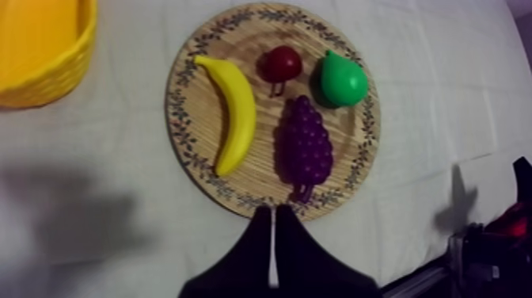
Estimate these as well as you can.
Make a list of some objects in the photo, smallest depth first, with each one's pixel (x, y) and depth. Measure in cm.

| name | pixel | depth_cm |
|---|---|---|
| yellow basket | [52, 82] | 25.9 |
| yellow toy banana | [237, 89] | 37.2 |
| purple toy grapes | [306, 147] | 38.1 |
| round wooden plate | [196, 114] | 38.2 |
| red toy cherry | [282, 64] | 39.2 |
| green toy pear | [343, 82] | 40.2 |

